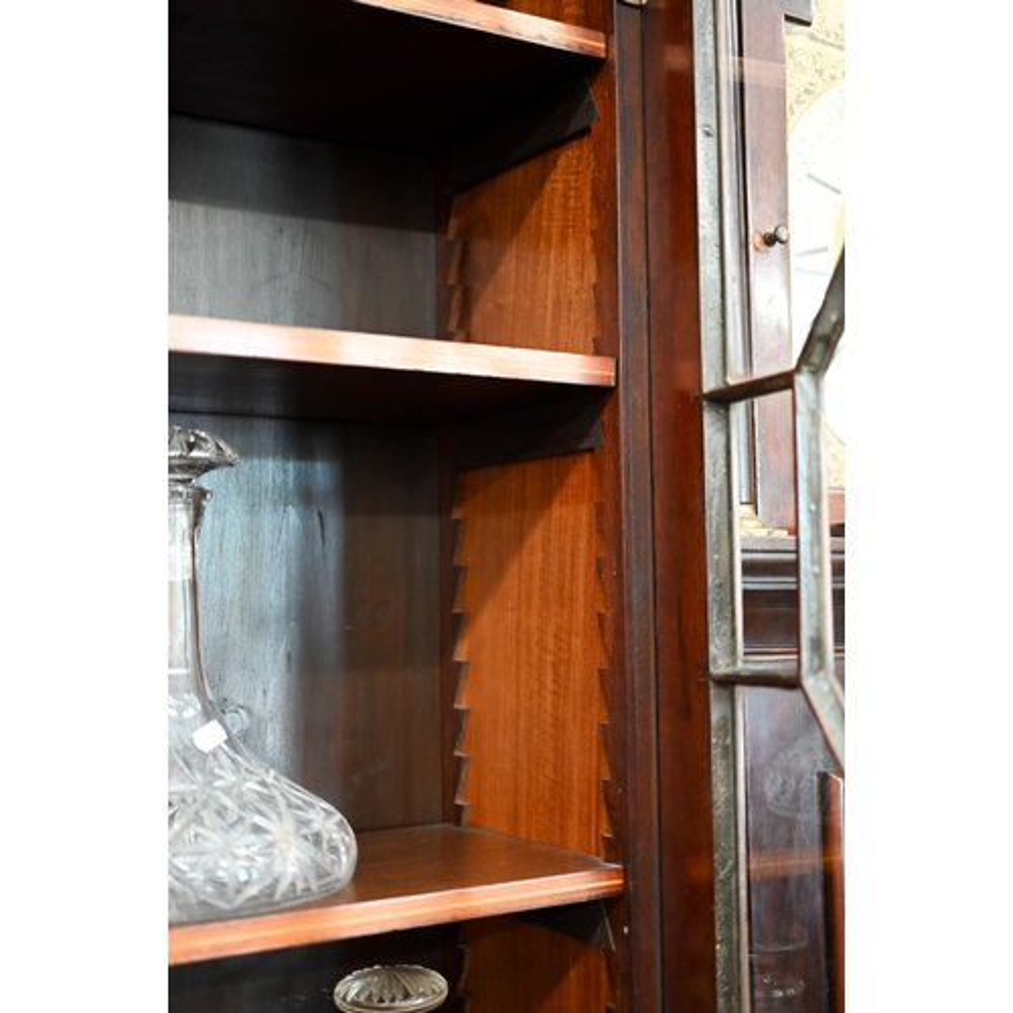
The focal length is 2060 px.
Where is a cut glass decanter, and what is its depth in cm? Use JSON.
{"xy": [217, 770], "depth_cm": 117.3}
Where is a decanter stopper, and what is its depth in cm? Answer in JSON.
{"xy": [195, 454], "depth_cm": 118.7}
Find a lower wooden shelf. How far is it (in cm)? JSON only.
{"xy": [412, 890], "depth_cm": 117.6}
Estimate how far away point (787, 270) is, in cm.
116.5
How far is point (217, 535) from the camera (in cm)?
136.7
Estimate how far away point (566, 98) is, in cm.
129.5
